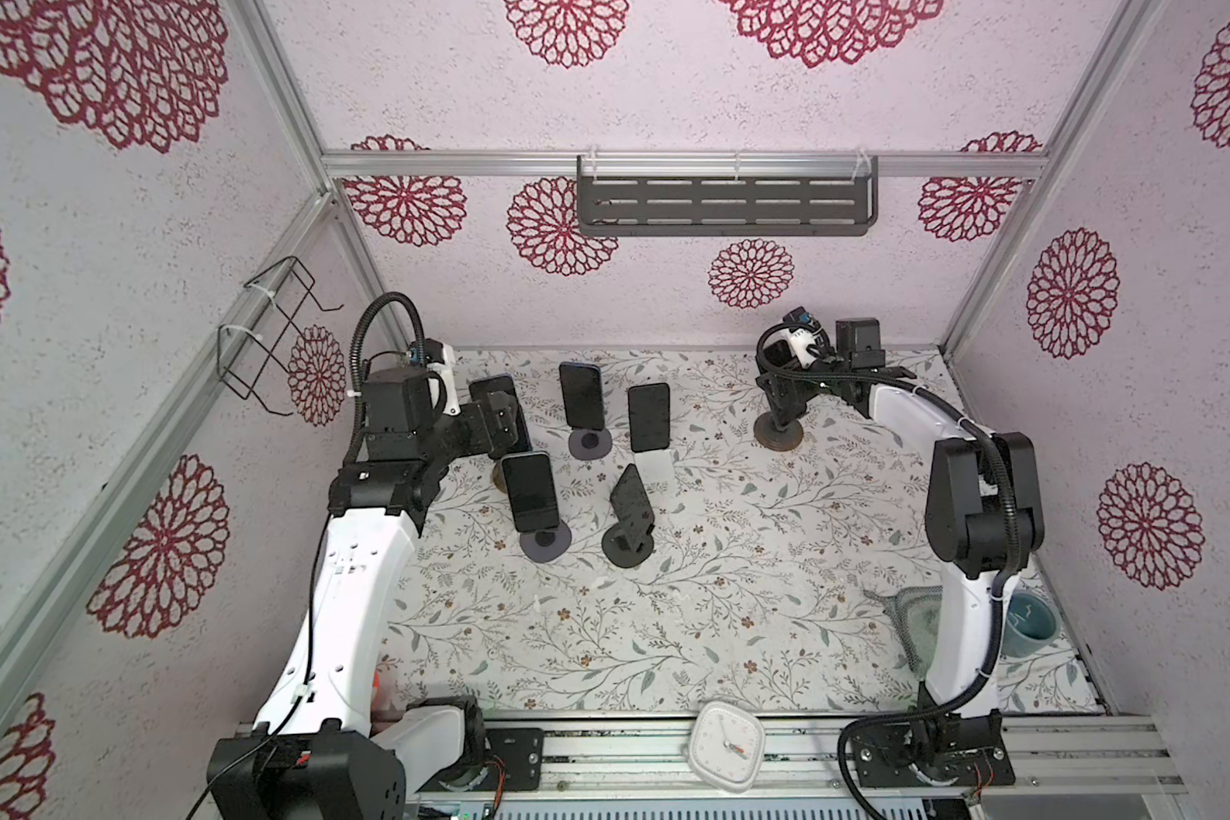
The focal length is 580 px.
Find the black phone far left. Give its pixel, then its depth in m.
(521, 434), 0.977 m
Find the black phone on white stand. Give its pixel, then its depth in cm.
(647, 399), 96.0 cm
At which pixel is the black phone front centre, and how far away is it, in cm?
(636, 513), 102.6 cm
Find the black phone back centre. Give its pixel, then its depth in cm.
(583, 391), 97.9 cm
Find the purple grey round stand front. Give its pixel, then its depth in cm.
(542, 546), 95.2 cm
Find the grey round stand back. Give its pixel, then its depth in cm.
(589, 445), 108.4 cm
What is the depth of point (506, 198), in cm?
101.4
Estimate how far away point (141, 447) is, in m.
0.62
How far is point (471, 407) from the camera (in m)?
0.68
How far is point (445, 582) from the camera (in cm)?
91.5
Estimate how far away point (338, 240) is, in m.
1.03
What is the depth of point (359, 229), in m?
1.04
